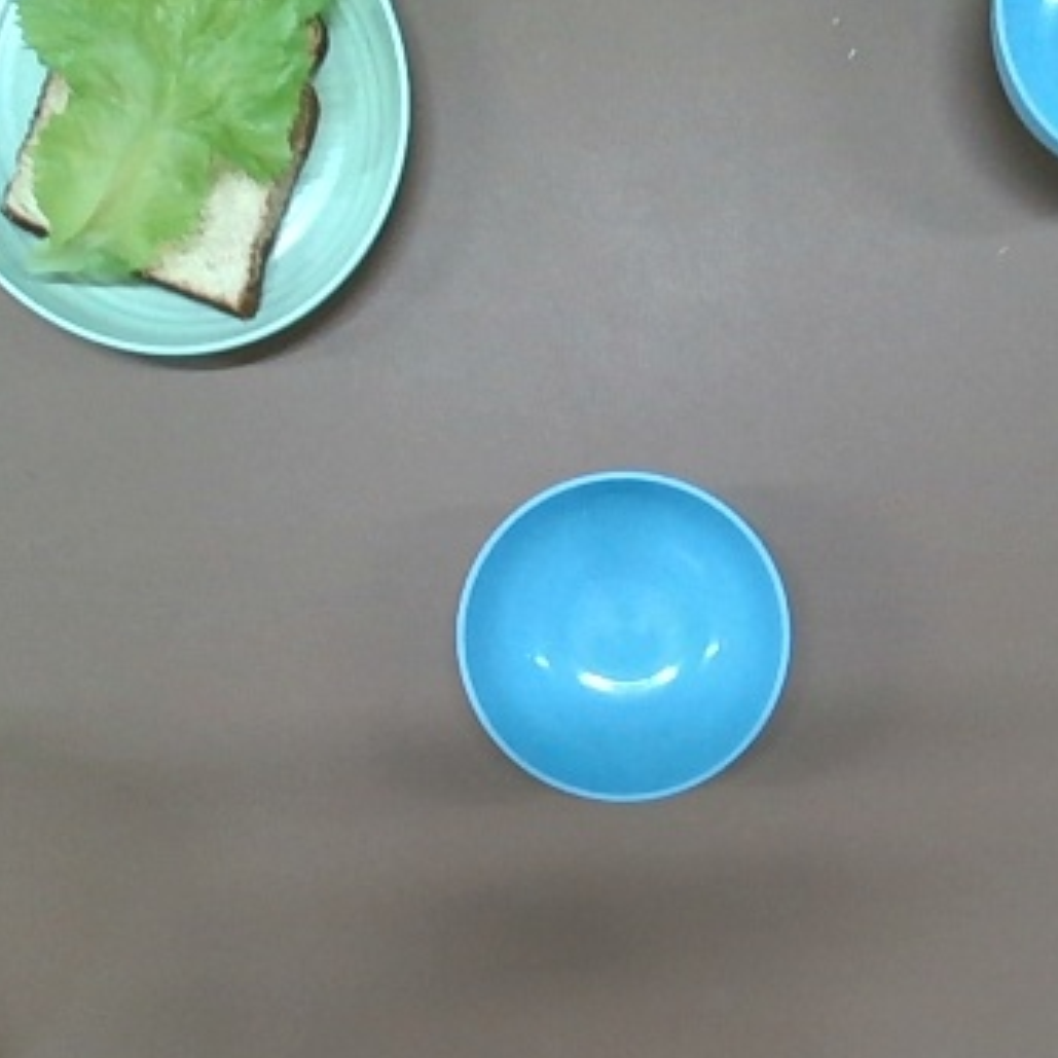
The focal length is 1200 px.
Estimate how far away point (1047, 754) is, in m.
0.548
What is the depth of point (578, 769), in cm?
50.3
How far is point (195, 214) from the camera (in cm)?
48.3
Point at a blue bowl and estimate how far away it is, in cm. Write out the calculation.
Position in the image: (621, 624)
Edge pixels: (458, 636), (788, 636)
Span in the image = 788 − 458 = 330 px
Actual span ≈ 13.5 cm
Distance = focal length × actual span / span in the image = 1200 × 13.5 / 330 = 49.1 cm
